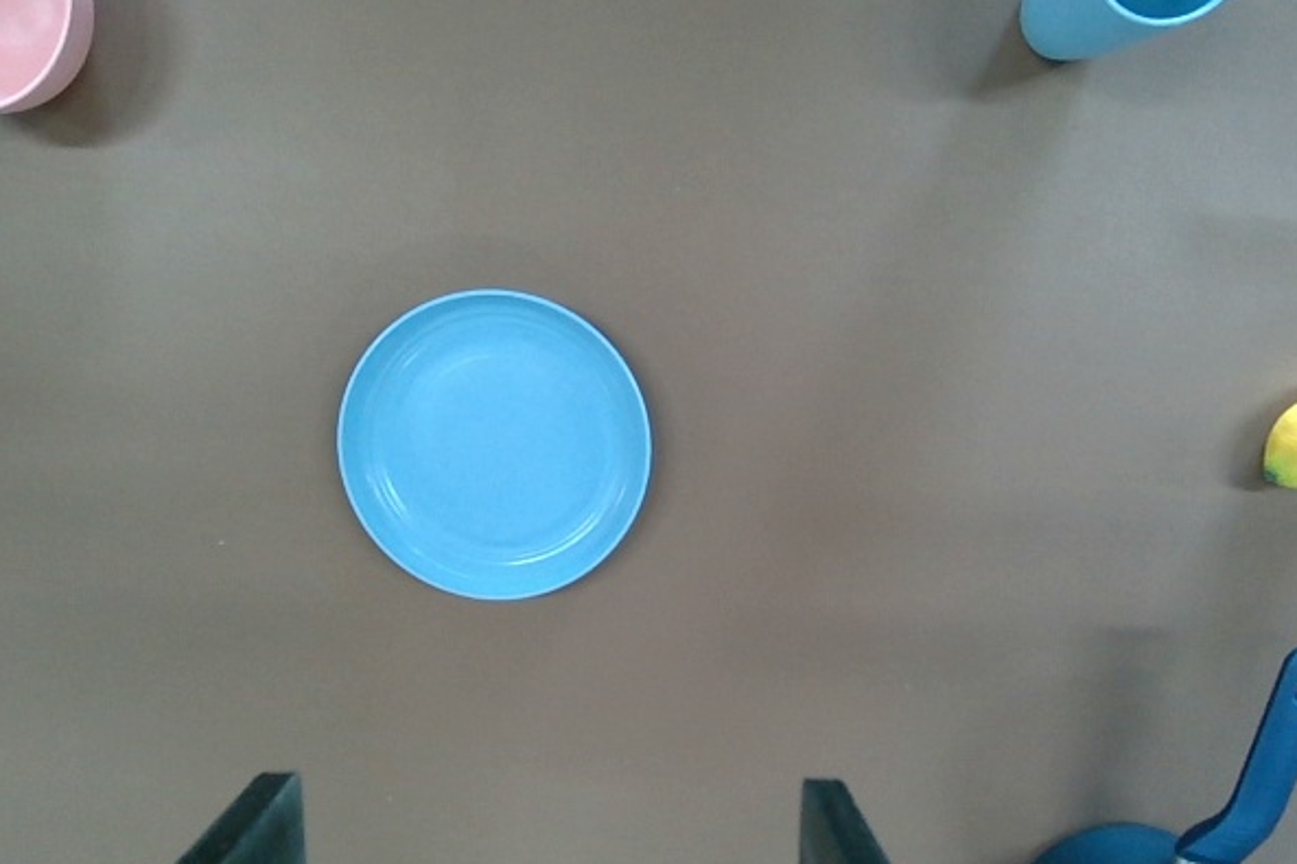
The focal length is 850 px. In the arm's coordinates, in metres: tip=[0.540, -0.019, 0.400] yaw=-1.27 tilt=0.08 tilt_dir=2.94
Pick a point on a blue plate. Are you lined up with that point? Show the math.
Blue plate: at (495, 449)
Spot straight below the gripper: (616, 471)
Gap right in the picture ~ -0.079 m
Gap up in the picture ~ 0.014 m
Picture right, in the arm's axes = (cos(yaw), sin(yaw)) = (cos(-1.27), sin(-1.27)) = (0.296, -0.955)
Picture up, in the arm's axes = (-sin(yaw), cos(yaw)) = (0.955, 0.296)
Move = gap right * picture right + gap up * picture up = -0.079 * (0.296, -0.955) + 0.014 * (0.955, 0.296) = (-0.010, 0.080) m
Goal = tip + move = (0.540, -0.019) + (-0.010, 0.080) = (0.530, 0.061) m
Length of the move = sqrt((-0.010)**2 + 0.080**2) = 0.081 m
Lined up (within 0.02 m)? 0.081 >= 0.02, so no
